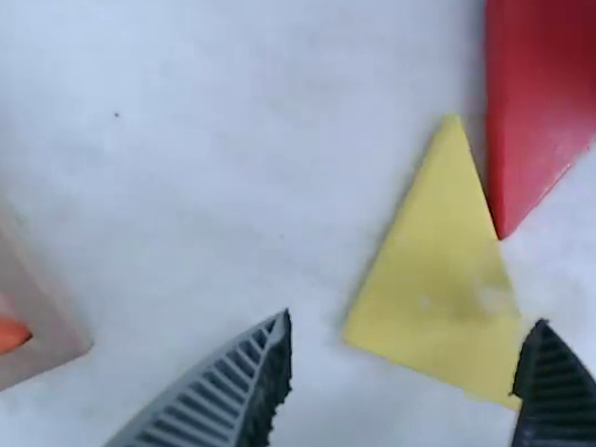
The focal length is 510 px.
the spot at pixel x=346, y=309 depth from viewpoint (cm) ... 14.6
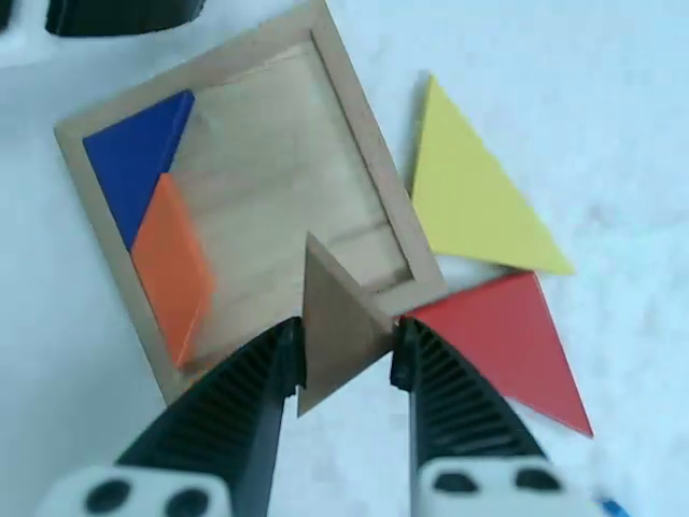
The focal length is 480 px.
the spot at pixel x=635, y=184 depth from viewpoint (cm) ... 19.5
